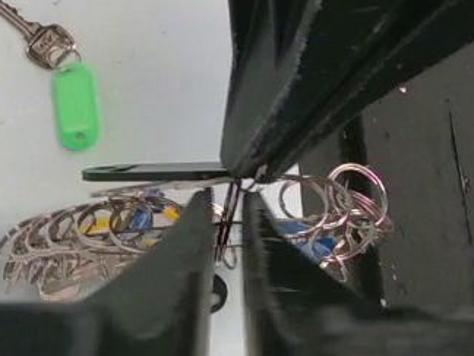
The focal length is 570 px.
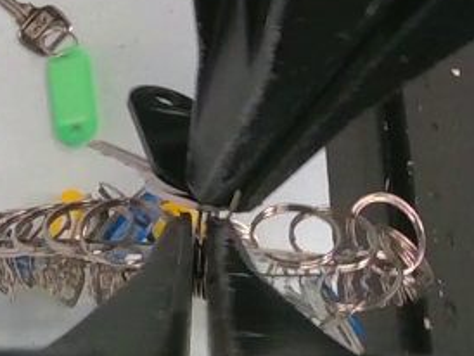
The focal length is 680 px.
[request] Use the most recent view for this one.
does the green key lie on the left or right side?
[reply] left
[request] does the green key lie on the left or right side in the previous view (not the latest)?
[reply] left
